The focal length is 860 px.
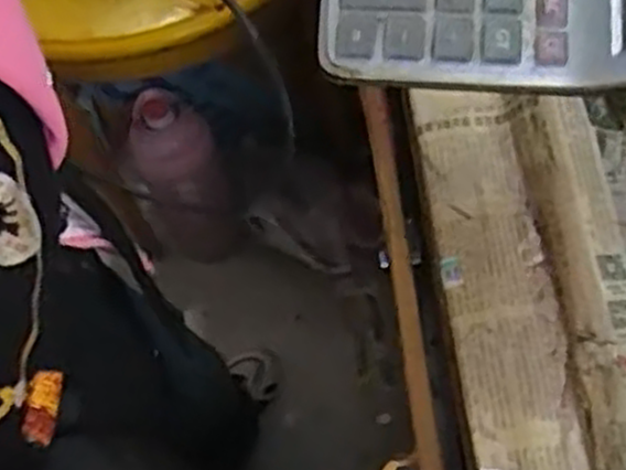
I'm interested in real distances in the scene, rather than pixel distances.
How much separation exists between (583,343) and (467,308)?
68 millimetres

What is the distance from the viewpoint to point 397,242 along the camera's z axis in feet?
1.977

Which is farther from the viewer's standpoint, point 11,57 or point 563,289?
point 563,289

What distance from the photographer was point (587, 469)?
42.4cm

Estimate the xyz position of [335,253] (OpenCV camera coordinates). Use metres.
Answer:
(0.041, 0.030, 1.389)

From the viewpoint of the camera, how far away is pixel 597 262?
1.513 ft

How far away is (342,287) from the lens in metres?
1.511

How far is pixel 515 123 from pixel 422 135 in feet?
0.192

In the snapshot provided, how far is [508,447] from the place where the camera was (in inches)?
17.38

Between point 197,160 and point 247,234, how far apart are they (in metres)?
0.323

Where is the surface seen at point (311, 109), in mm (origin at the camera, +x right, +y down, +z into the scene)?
(3, -220, 1539)

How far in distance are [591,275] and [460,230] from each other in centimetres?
8.4

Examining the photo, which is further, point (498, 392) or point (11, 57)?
point (498, 392)

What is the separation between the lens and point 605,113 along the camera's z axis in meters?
0.510

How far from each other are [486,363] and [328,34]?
20.0 cm

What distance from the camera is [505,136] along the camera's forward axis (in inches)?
20.82

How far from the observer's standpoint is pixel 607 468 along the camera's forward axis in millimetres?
416

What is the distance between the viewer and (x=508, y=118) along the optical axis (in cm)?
53.4

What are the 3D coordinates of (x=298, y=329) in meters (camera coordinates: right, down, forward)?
(-0.019, 0.160, 1.474)

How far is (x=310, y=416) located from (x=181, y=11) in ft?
2.317
